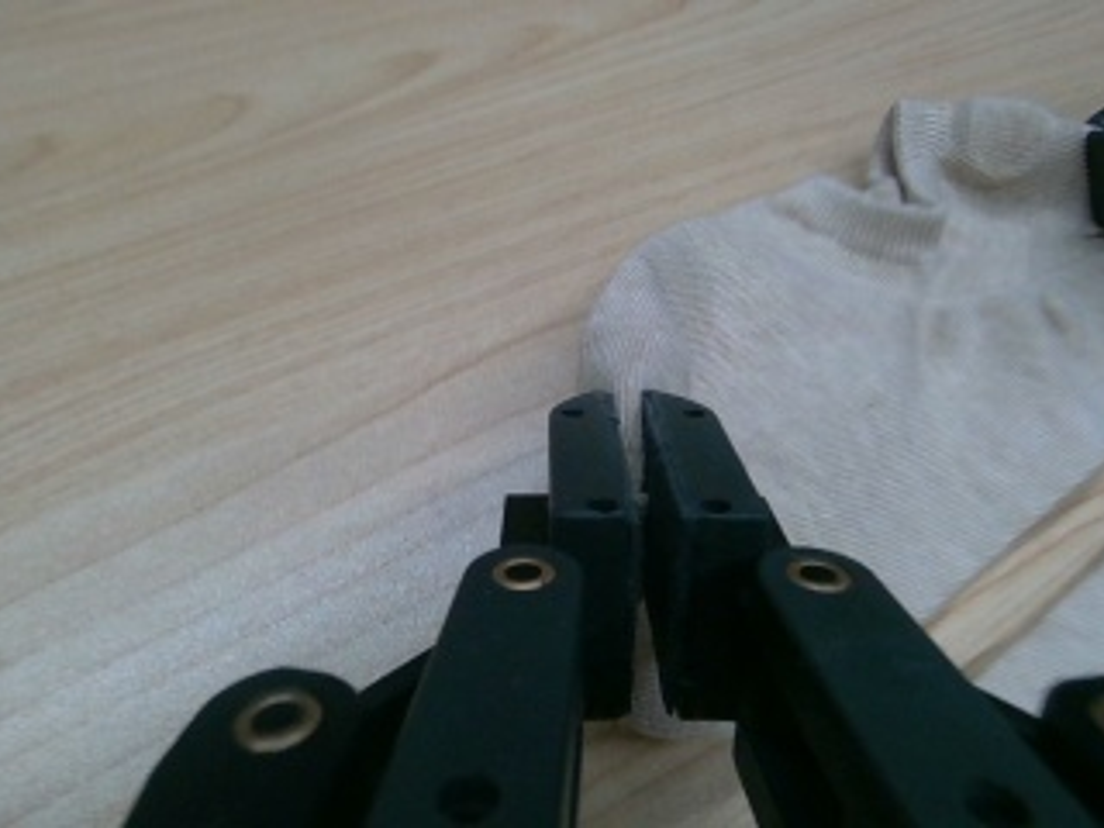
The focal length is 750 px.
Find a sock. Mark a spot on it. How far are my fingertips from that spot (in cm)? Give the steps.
Where the fingertips would meet: pixel (616, 464), depth ≈ 11.4 cm
Sock: pixel (919, 336), depth ≈ 15.0 cm
Forward = object depth - fingertip depth = 15.0 - 11.4 = 3.6 cm
Right of the fingertips ≈ 6.4 cm
Down from the fingertips ≈ -2.3 cm
Straight-line distance = sqrt(forward^2 + right^2 + down^2) = sqrt(3.6^2 + 6.4^2 + (-2.3)^2) = 7.7 cm
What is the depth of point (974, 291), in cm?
16.2
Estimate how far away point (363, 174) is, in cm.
17.1
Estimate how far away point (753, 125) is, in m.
0.194
